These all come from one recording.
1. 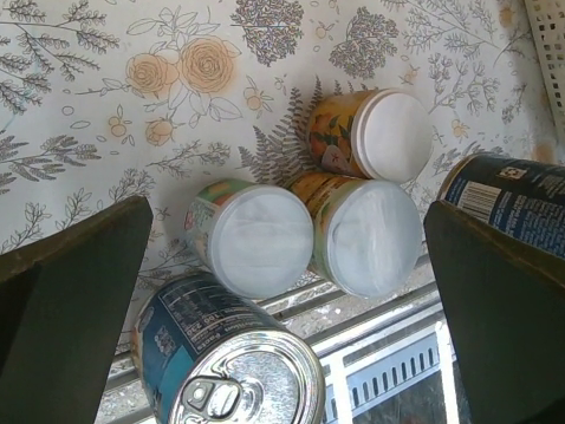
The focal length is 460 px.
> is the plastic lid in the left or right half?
Right
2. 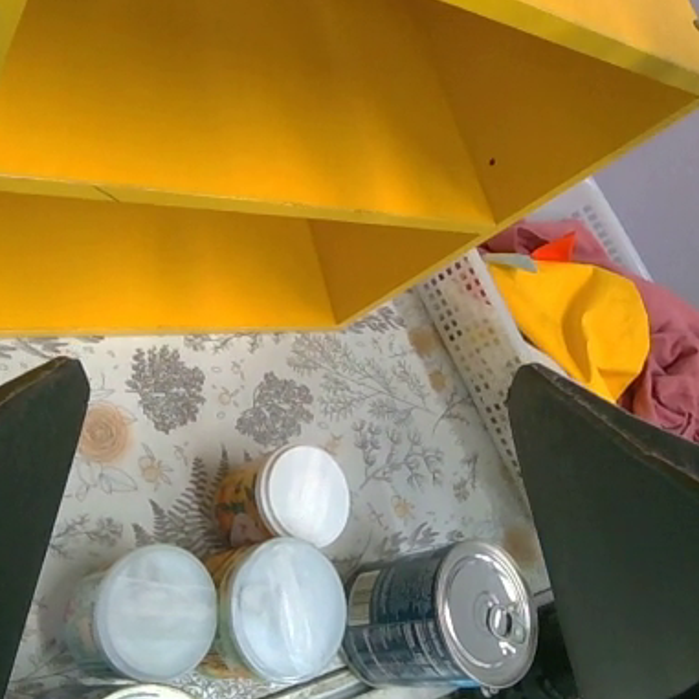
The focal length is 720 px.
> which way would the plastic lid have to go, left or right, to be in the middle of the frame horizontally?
Right
